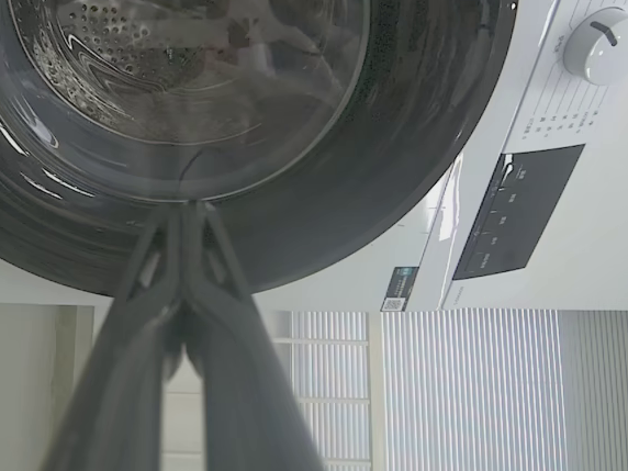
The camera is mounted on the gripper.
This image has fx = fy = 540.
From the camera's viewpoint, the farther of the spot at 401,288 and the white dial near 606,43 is the spot at 401,288.
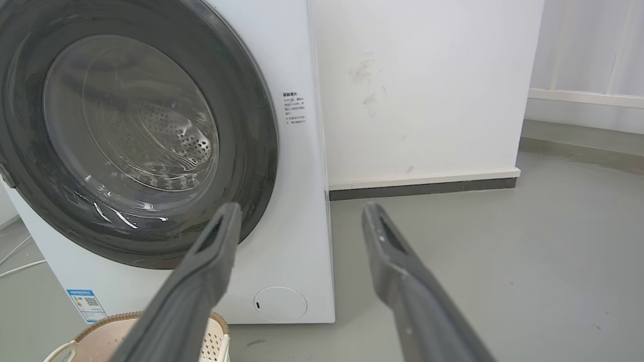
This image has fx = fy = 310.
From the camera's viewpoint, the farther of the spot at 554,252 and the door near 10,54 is the spot at 554,252.
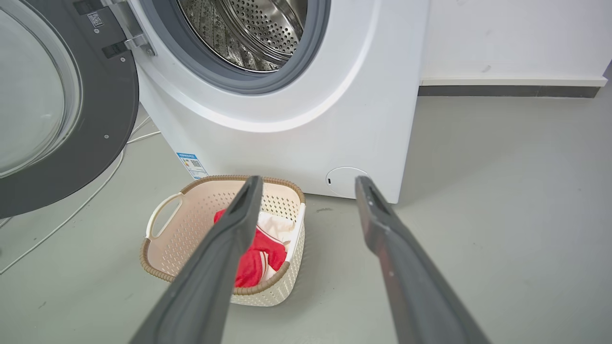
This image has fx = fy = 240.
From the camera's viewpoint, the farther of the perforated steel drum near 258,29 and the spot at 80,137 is the perforated steel drum near 258,29.
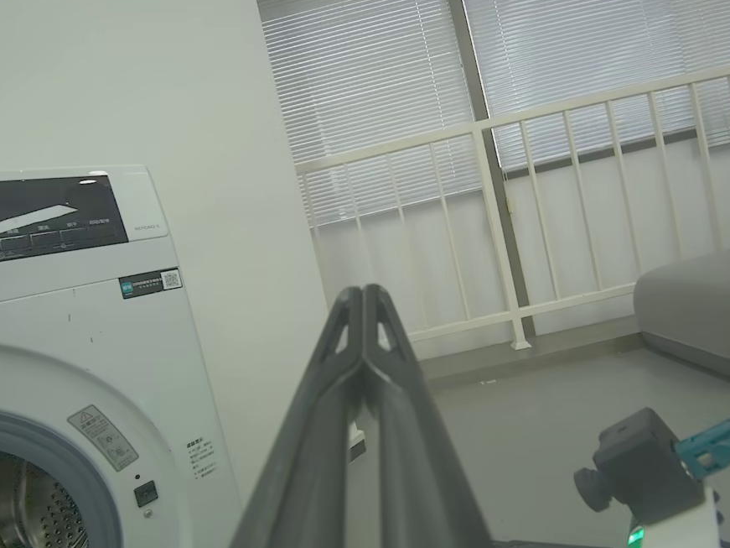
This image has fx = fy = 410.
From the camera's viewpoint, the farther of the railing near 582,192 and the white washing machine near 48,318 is the railing.
